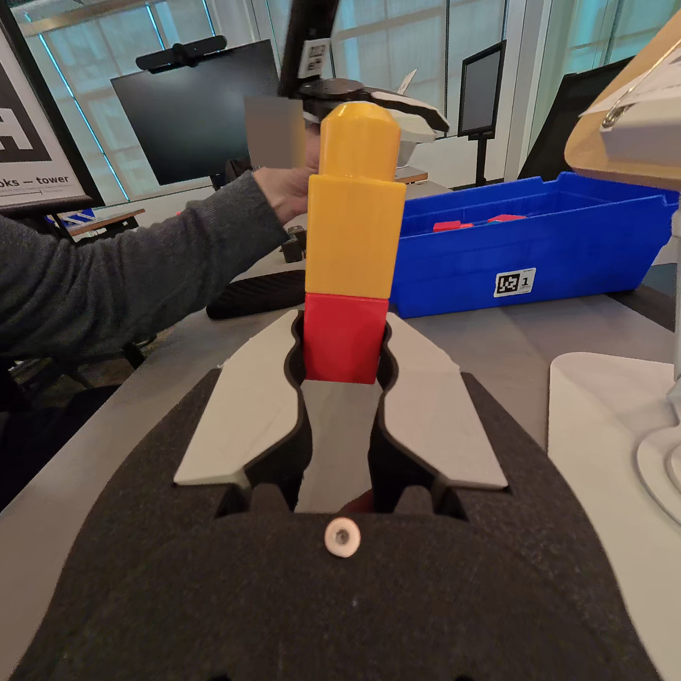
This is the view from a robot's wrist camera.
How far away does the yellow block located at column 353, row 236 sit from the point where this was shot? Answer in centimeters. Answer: 9.7 cm
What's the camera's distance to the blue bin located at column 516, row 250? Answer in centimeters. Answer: 29.5 cm
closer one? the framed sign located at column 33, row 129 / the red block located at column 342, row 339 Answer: the red block
